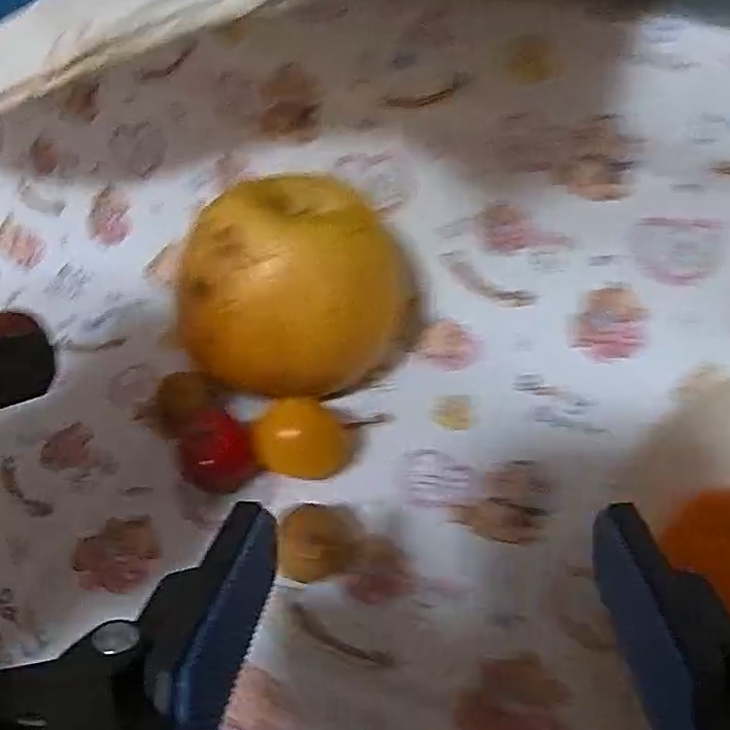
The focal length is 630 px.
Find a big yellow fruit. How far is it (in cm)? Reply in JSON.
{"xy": [294, 288], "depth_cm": 20.2}
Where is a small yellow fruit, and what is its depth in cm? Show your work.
Pixel: (301, 437)
Endpoints: (252, 438), (351, 438)
Size in pixels = 351 - 252 = 99 px
Actual size ≈ 3.3 cm
Distance = focal length * actual size / size in pixels = 630 * 3.3 / 99 = 21.0 cm
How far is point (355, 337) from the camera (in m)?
0.22
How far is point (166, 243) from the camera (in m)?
0.30
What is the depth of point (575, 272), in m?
0.26
